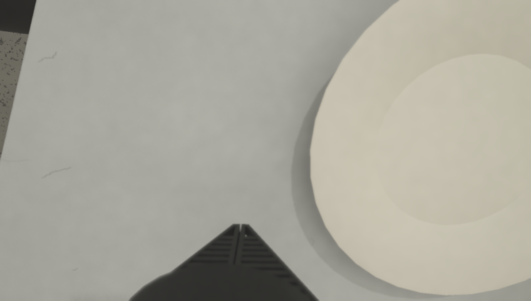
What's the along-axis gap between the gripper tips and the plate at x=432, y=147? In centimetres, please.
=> Approx. 1.1 centimetres.
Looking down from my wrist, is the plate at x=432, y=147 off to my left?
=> Nope
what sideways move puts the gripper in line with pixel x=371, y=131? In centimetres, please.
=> Around 5.9 centimetres to the right.
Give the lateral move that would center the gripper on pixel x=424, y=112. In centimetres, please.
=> My estimate is 8.4 centimetres to the right.
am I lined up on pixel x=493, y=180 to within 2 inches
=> Nope
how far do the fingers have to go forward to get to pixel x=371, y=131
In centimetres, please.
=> Approx. 0.9 centimetres.
